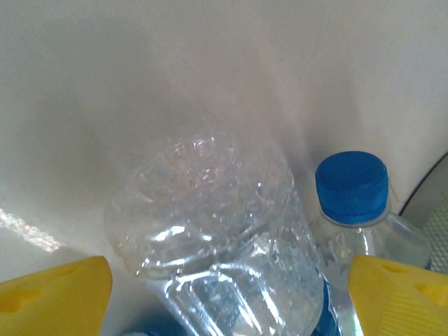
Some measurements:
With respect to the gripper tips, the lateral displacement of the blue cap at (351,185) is 0.052 metres to the right.
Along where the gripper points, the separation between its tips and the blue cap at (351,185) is 0.033 metres.
